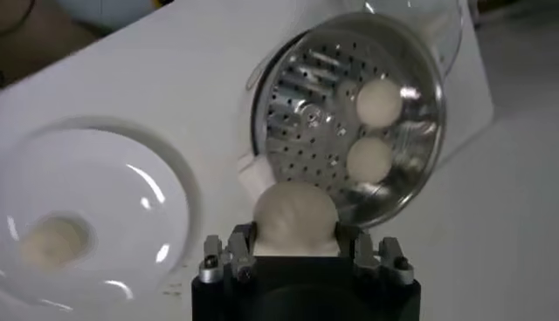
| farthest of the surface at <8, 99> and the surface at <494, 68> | the surface at <494, 68> |
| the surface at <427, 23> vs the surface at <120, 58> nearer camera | the surface at <120, 58> |
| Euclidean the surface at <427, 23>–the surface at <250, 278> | 65.6cm |
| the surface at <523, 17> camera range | 128.7cm |
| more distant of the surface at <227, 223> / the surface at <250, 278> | the surface at <227, 223> |
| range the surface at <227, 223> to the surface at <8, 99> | 39.6cm |
